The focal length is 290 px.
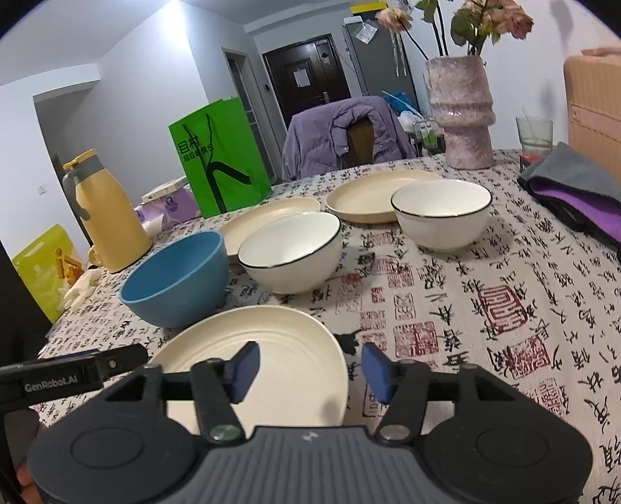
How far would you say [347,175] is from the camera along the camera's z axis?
670 mm

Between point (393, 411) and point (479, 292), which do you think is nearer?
point (393, 411)

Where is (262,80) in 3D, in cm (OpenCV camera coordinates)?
(-78.9, -324.9, 381.2)

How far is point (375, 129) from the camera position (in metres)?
1.086

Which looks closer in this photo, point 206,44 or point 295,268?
point 295,268

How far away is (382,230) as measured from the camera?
1.270ft

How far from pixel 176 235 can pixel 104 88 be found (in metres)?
3.556

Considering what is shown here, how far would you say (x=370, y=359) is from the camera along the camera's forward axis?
0.359 ft

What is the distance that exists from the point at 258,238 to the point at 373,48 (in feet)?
10.130

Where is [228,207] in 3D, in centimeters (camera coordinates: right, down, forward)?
(-21.1, -18.4, 70.0)

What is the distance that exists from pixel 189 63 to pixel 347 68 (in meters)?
2.729

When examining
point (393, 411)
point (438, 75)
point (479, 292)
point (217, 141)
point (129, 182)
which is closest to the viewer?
point (393, 411)

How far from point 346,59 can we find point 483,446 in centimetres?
513.8

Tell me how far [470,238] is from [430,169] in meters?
0.368

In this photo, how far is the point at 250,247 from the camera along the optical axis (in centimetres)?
33.3

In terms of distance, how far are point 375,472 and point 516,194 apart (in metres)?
0.486

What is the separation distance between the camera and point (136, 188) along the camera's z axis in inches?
120.72

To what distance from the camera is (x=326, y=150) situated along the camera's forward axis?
1.199m

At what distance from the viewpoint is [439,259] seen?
11.69 inches

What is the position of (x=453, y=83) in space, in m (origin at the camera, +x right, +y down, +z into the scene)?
(0.272, -0.376, 0.407)

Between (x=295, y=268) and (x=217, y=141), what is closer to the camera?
(x=295, y=268)

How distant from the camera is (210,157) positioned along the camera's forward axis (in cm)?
60.0

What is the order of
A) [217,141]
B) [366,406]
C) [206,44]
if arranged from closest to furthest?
1. [366,406]
2. [217,141]
3. [206,44]
